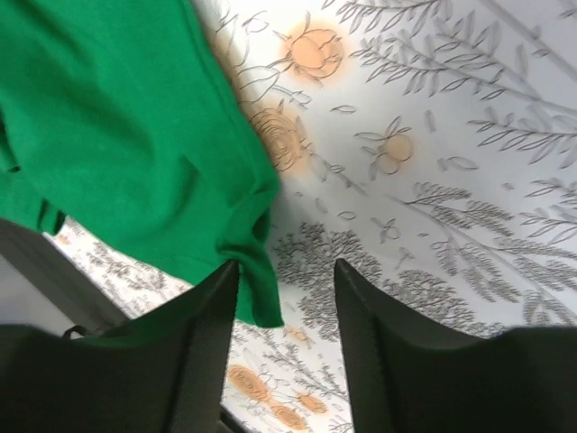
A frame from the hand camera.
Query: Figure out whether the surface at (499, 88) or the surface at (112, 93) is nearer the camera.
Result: The surface at (499, 88) is nearer.
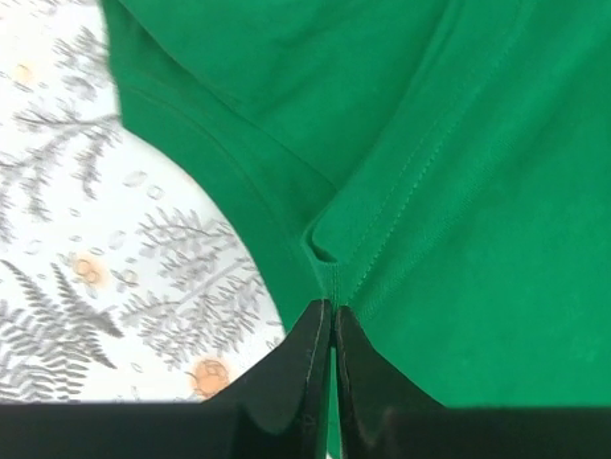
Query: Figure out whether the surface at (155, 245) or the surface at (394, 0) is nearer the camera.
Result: The surface at (394, 0) is nearer.
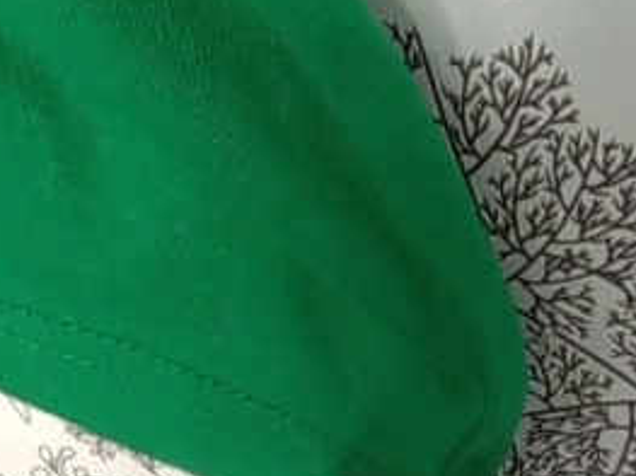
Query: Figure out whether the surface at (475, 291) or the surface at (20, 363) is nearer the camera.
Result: The surface at (475, 291) is nearer.
